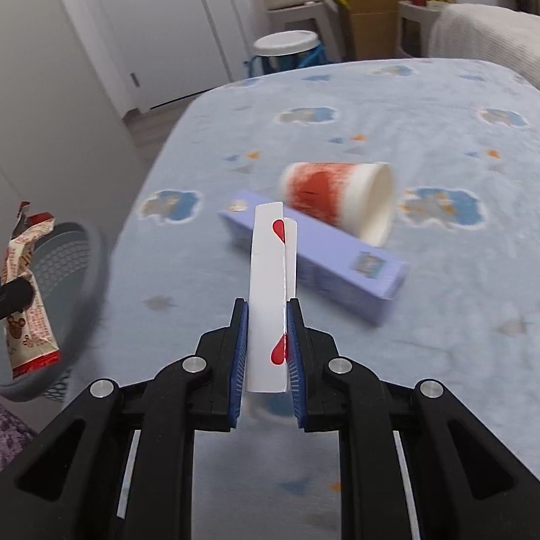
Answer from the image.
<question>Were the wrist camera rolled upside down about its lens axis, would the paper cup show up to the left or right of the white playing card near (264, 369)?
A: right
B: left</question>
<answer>B: left</answer>
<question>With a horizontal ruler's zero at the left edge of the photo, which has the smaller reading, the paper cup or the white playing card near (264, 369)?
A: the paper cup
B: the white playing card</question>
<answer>B: the white playing card</answer>
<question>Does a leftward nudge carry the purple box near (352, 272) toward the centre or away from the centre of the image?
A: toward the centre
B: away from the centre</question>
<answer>A: toward the centre</answer>
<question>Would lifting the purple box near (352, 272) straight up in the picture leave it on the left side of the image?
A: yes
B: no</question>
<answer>B: no</answer>
